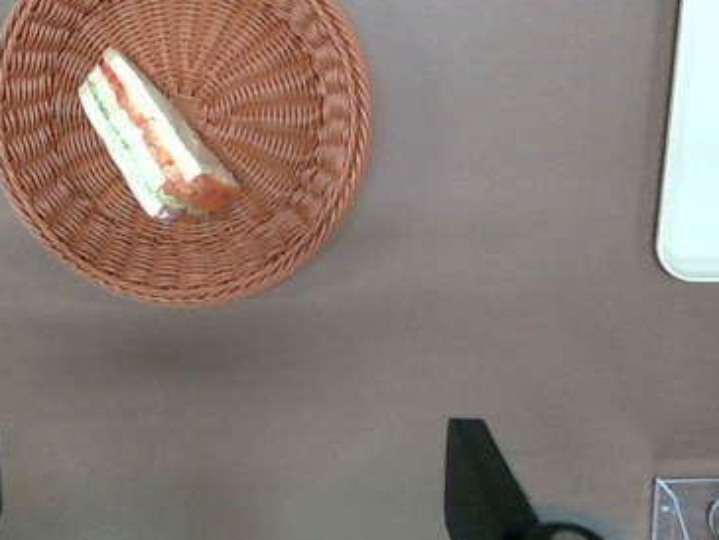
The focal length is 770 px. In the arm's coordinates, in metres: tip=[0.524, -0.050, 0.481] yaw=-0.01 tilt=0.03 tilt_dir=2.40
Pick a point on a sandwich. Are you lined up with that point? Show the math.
Sandwich: pixel (152, 135)
Spot straight below the gripper: (279, 166)
Offset right in the picture ≈ -0.087 m
Offset up in the picture ≈ 0.034 m
Picture right, in the arm's axes = (cos(yaw), sin(yaw)) = (cos(-0.01), sin(-0.01)) = (1.000, -0.010)
Picture up, in the arm's axes = (-sin(yaw), cos(yaw)) = (0.010, 1.000)
Move = offset right · picture right + offset up · picture up = -0.087 · (1.000, -0.010) + 0.034 · (0.010, 1.000) = (-0.087, 0.035) m
Goal = tip + move = (0.524, -0.050) + (-0.087, 0.035) = (0.437, -0.015) m
Length of the move = √((-0.087)² + 0.035²) = 0.094 m
Lined up (within 0.02 m)? 0.094 ≥ 0.02, so no
